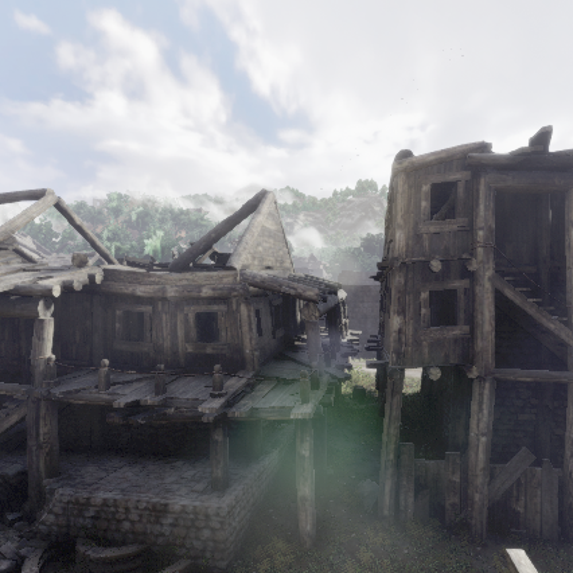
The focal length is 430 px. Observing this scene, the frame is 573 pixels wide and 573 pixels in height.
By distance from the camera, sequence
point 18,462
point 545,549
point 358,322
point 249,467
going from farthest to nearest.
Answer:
point 358,322
point 18,462
point 249,467
point 545,549

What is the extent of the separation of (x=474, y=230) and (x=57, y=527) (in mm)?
12686

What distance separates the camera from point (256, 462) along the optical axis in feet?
40.4

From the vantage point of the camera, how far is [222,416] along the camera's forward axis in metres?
10.4

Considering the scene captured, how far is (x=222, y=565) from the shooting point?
31.6ft

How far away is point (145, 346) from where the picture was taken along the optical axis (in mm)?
13712

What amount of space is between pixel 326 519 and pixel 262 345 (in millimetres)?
5650

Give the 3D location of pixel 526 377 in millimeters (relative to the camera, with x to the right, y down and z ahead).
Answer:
(6090, 2311, 10168)

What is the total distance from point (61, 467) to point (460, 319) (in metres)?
11.9

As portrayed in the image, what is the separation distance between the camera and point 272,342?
15.8m

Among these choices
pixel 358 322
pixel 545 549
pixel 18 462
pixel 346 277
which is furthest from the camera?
pixel 346 277

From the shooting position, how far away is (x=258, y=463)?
1220cm

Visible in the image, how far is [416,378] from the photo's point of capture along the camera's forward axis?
23.2 metres

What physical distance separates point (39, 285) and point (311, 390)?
24.6 feet

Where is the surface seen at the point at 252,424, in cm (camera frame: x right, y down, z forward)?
(-97, 415, 1289)

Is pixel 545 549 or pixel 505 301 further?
pixel 505 301

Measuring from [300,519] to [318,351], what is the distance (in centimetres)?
447

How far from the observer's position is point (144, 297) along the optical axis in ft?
45.3

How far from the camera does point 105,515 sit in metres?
10.5

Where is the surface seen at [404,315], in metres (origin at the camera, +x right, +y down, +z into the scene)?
(3.13, 0.78, 11.03)

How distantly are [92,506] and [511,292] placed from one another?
11538 mm

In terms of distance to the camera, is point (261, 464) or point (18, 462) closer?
point (261, 464)

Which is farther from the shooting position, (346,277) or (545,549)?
(346,277)
